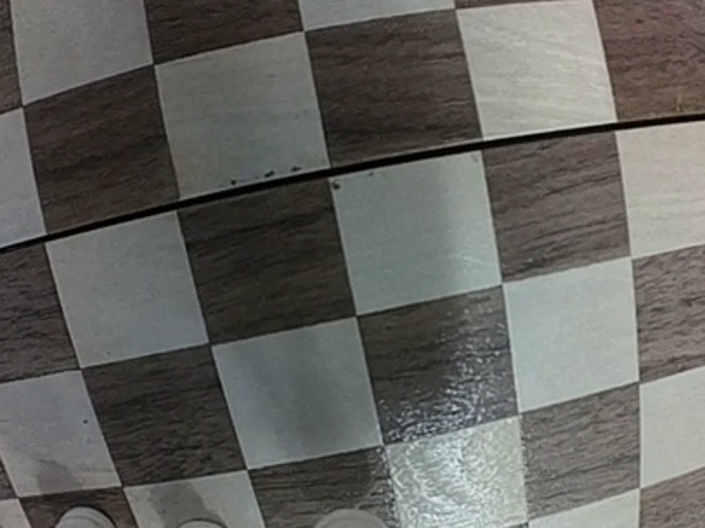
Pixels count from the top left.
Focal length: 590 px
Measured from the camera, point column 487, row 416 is 12 cm away.
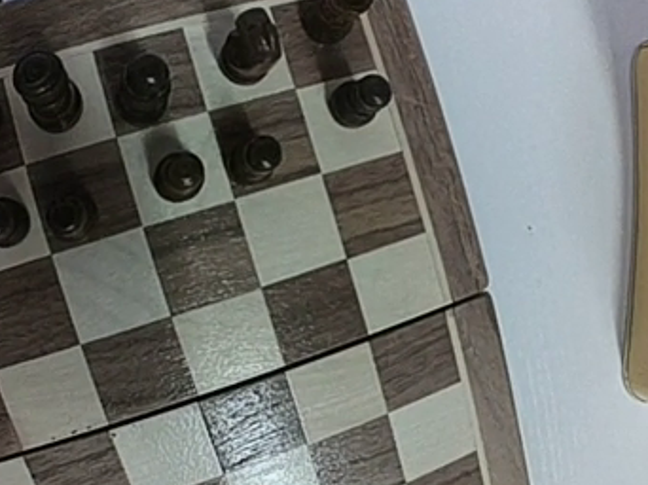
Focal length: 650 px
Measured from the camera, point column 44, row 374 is 19 cm away.
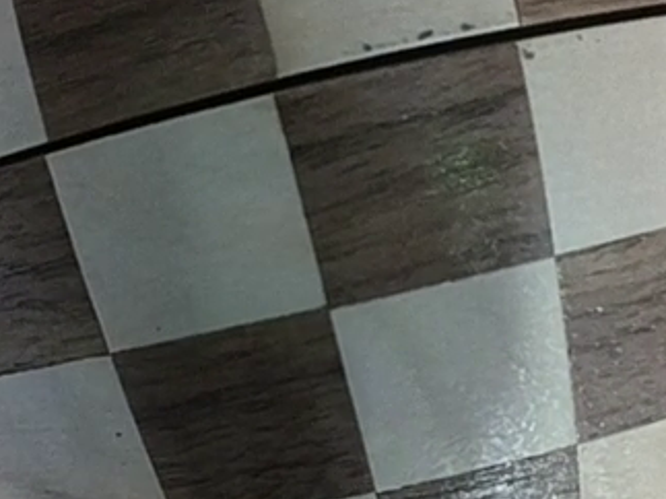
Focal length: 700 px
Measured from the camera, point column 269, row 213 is 9 cm away.
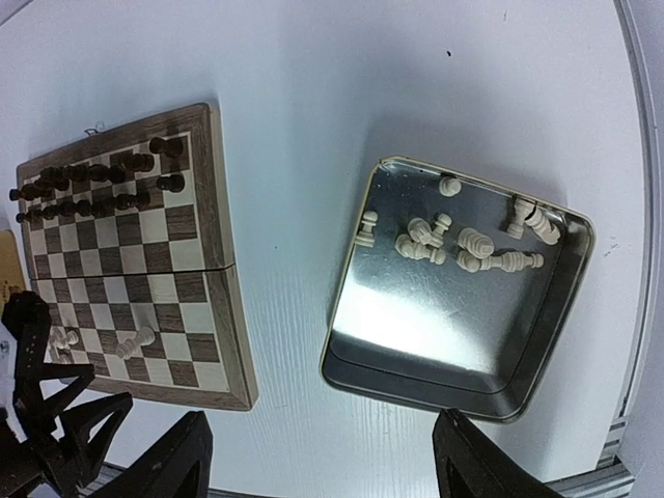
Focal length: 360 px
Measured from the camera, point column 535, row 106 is 26 cm away.
